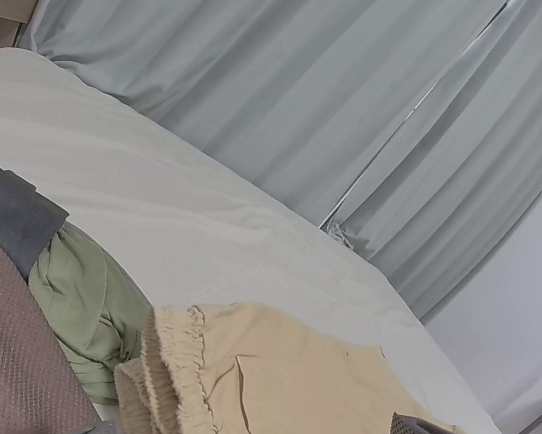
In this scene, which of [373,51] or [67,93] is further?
[373,51]

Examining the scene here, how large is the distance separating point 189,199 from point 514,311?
222.5 cm

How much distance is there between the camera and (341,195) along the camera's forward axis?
1396 millimetres

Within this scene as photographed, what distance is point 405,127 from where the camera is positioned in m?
1.289

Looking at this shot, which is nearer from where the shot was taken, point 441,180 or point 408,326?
point 408,326

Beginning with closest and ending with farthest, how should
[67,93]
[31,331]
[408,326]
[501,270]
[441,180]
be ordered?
[31,331]
[67,93]
[408,326]
[441,180]
[501,270]

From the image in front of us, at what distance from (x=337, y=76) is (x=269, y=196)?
54.7 cm

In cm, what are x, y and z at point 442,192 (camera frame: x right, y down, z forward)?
(95.1, -16.6, 153.9)

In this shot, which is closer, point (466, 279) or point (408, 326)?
point (408, 326)

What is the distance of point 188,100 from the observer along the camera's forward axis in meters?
1.030

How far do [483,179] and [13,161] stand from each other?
6.646 feet

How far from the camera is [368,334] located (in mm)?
586

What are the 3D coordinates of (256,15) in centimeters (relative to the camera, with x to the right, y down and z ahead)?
(-4.0, -72.0, 96.9)

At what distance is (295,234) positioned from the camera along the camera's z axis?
931mm

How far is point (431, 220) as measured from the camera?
1609 mm

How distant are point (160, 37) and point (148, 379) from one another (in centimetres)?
107.2

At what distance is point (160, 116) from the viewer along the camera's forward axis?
1022 millimetres

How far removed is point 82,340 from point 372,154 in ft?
4.462

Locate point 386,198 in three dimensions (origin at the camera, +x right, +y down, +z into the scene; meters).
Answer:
(0.574, -0.102, 1.442)

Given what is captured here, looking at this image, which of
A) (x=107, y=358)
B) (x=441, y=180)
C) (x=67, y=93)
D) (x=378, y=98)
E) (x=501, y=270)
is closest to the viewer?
(x=107, y=358)

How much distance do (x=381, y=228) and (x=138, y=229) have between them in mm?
1407

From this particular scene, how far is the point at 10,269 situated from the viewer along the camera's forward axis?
12.8 centimetres

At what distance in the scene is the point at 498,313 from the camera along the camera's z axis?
1.691 metres
